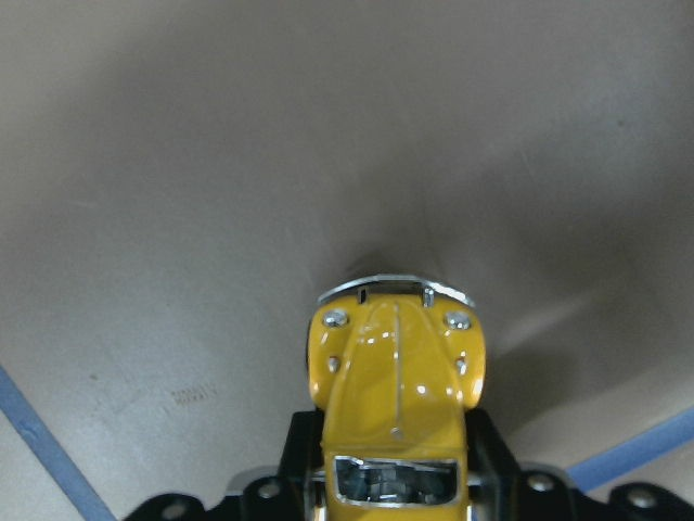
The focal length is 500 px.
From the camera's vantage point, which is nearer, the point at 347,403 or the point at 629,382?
the point at 347,403

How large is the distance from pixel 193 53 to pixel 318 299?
80mm

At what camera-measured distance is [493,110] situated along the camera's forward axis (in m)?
0.141

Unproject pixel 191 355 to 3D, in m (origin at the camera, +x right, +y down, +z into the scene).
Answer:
(-0.051, 0.031, 0.160)

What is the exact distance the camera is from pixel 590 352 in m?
0.152

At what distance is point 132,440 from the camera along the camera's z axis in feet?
0.543

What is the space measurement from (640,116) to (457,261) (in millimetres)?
65

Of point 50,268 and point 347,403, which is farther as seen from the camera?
point 50,268

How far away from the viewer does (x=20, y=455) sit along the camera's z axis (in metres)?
0.168

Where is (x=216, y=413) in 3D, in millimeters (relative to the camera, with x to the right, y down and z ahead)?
(-44, 49, 162)

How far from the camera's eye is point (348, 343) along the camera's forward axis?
0.138 meters

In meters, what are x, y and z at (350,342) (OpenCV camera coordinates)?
(0.000, 0.023, 0.138)

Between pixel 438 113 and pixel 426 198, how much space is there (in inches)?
0.95

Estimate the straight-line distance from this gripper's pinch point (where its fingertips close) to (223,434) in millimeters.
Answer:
53

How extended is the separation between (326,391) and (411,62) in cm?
9.5

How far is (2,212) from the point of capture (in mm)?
153

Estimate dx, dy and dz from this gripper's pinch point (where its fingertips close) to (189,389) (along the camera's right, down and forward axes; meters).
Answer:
(-0.064, -0.017, 0.001)

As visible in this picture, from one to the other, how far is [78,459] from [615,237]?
7.28 inches

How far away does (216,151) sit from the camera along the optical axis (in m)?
0.147

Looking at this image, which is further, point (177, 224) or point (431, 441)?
point (177, 224)

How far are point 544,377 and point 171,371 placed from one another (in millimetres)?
118

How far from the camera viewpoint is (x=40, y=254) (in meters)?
0.155

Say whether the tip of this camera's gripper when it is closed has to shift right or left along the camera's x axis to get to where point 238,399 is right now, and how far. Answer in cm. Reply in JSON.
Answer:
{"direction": "left", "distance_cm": 4.8}

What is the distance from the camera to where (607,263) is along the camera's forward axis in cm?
14.8

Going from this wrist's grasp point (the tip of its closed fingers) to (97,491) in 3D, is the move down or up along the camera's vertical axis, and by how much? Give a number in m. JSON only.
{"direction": "down", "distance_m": 0.019}
